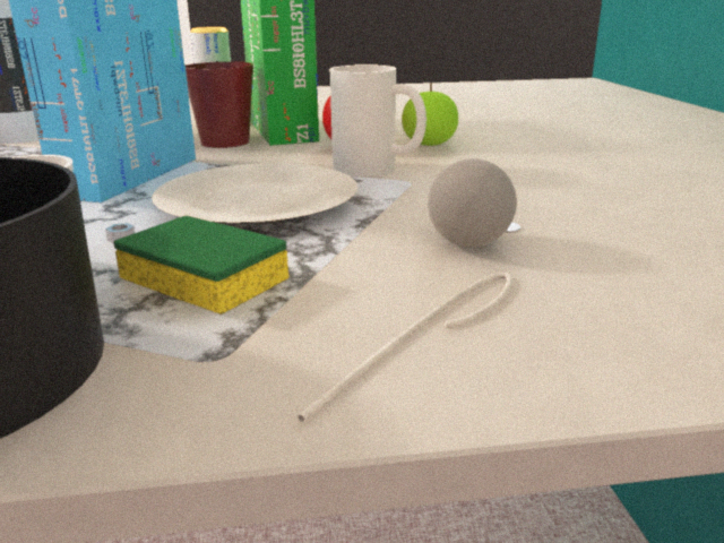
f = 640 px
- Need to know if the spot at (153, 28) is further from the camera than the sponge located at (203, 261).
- yes
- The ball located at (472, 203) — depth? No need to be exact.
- 45 centimeters.
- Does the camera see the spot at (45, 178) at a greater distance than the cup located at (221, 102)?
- no
